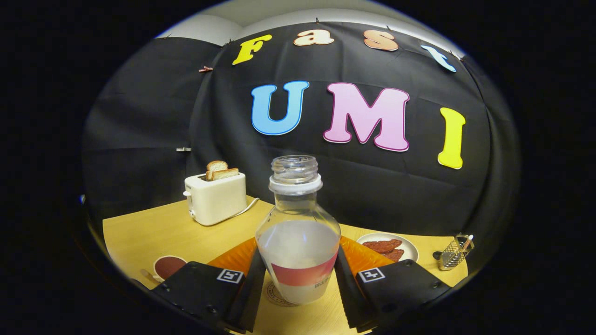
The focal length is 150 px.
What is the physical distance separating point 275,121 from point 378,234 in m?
0.653

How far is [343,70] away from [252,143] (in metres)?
0.592

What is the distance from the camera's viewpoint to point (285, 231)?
9.1cm

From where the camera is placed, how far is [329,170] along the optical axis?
0.596 m

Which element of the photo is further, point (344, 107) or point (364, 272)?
point (344, 107)

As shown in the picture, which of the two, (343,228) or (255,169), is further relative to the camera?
(255,169)

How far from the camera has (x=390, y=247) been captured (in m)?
0.322

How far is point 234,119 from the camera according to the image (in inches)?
28.98

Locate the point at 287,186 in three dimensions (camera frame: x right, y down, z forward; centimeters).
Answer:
(-0.8, 0.9, 8.9)

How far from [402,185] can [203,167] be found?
1.109 metres

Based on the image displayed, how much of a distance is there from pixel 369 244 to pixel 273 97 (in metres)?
0.776

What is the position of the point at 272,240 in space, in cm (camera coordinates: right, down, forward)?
(-1.9, 5.1, 9.0)

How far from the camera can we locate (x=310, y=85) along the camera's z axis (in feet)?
1.858

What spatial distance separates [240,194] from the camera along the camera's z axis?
1.649ft

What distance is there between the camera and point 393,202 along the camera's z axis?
0.516 m

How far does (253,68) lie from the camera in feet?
2.162

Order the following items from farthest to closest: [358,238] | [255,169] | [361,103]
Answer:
[255,169]
[361,103]
[358,238]

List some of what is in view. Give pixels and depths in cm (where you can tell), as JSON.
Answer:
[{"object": "light wooden bench", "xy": [153, 233]}, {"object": "black cloth wall", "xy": [382, 186], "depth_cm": 52.7}, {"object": "wire holder", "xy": [454, 253]}, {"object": "white toaster", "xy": [216, 199], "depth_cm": 41.0}]
